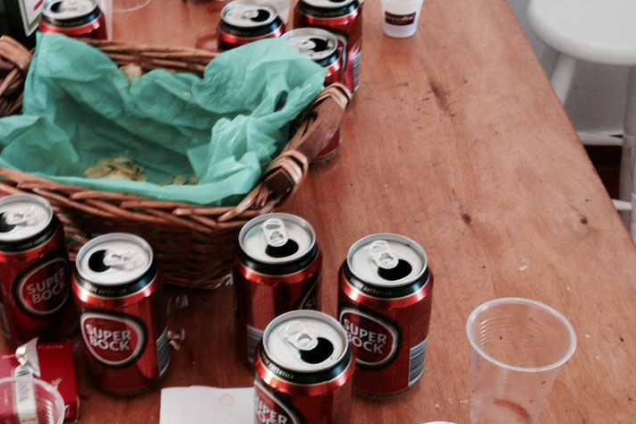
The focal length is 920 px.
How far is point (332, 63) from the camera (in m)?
1.091
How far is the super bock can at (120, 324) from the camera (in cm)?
84.2
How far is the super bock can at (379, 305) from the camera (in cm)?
82.1
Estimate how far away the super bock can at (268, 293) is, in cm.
83.5
